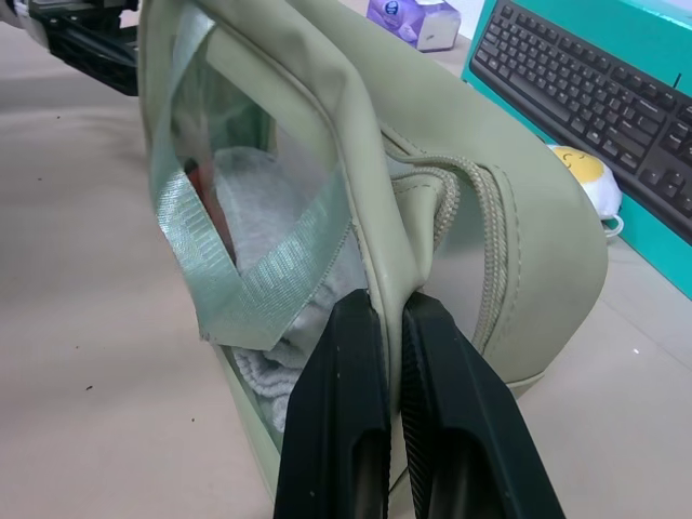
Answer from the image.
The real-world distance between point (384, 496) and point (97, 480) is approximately 16.7cm.
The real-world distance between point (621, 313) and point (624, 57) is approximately 21.6cm.
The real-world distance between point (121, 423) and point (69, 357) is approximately 4.7cm.
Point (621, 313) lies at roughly 30.8cm from the camera.
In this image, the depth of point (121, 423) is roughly 19.6cm.
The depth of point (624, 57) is 35.3cm.
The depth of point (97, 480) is 17.8cm.
